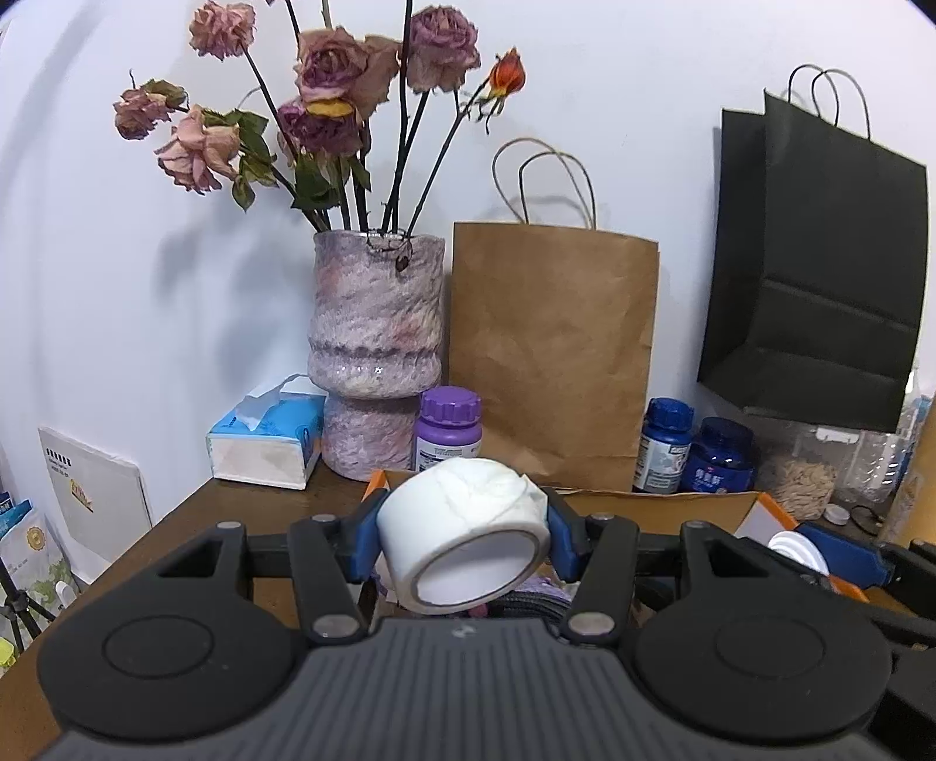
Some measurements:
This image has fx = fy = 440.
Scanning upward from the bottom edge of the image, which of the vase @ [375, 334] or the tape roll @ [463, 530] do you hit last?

The vase

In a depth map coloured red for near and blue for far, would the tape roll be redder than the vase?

Yes

